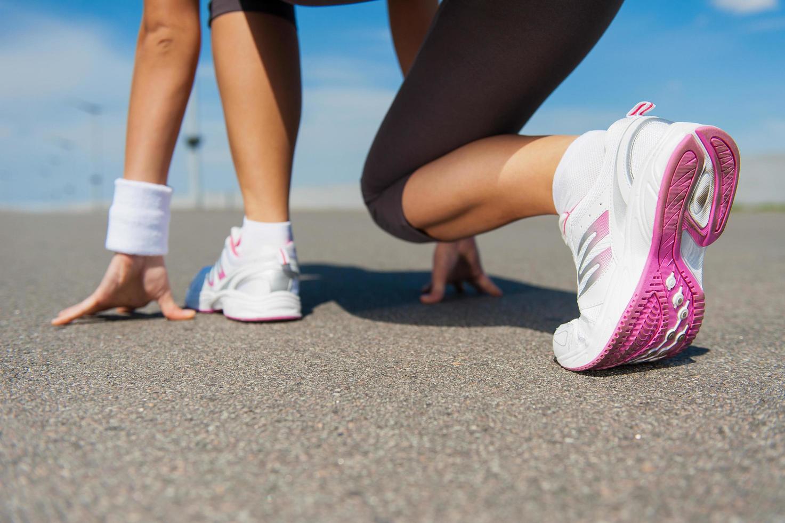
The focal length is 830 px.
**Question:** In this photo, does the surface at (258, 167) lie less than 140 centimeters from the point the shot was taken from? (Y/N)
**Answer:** Y

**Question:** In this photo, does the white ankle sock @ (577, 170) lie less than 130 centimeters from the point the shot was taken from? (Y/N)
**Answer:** Y

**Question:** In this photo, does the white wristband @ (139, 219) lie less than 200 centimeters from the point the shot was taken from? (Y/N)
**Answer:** Y

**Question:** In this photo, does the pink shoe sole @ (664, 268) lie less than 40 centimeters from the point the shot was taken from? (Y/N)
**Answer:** N

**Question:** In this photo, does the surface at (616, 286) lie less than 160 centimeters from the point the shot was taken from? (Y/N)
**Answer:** Y

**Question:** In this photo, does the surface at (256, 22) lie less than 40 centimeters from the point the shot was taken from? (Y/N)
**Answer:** N

